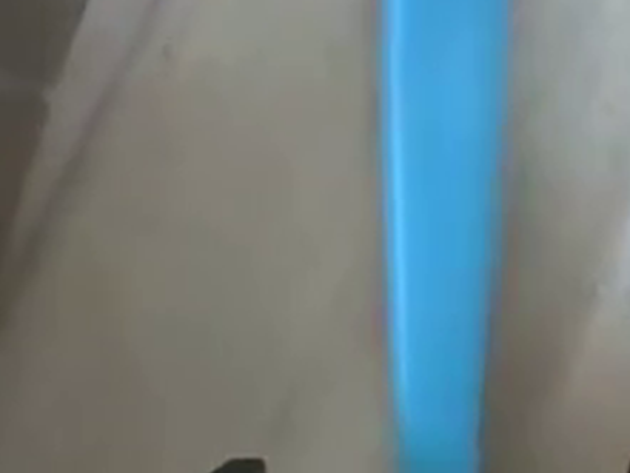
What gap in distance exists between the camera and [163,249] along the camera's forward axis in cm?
11.2

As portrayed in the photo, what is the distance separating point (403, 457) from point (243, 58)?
1.94 inches

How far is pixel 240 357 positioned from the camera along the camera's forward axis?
0.112m

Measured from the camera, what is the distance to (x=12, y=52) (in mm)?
112

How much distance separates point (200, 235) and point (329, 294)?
0.66 inches

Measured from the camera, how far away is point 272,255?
111mm

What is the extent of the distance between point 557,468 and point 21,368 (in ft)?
0.220

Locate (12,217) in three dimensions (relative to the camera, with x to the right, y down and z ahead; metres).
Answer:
(-0.036, -0.002, 0.113)

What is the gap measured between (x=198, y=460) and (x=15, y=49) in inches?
2.09

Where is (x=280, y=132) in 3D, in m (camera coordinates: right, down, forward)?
(-0.004, -0.012, 0.111)

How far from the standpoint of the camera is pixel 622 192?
0.108 m

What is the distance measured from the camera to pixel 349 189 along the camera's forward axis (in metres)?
0.110

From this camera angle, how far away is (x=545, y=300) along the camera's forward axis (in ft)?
0.359

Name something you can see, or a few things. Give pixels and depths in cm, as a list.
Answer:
- light-blue handle (446, 215): 9.8 cm

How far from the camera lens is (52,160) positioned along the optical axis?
11.2cm
